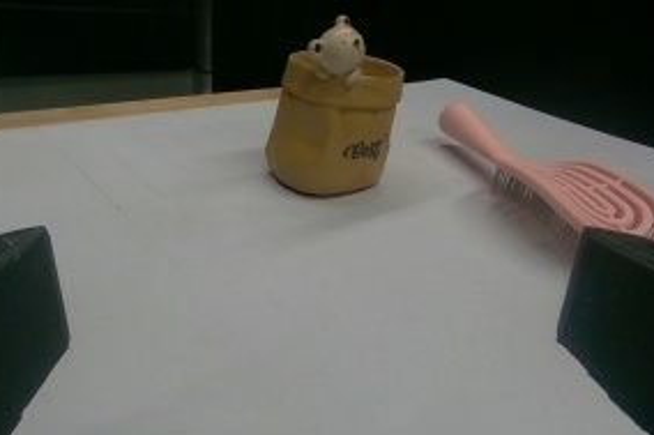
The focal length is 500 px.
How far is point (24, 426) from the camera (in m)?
0.162
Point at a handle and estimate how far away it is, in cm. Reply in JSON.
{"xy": [461, 125], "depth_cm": 40.2}
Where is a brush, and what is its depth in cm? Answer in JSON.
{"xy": [574, 194], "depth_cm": 29.8}
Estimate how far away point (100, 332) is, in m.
0.203
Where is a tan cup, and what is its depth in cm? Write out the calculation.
Position in the image: (325, 150)
Edges: (316, 193), (344, 77)
Apparent size = √((344 − 316)² + (193 − 77)²) = 119 px
Physical size ≈ 7.2 cm
Distance = focal length × physical size / apparent size = 500 × 7.2 / 119 = 30.3 cm
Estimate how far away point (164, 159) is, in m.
0.357
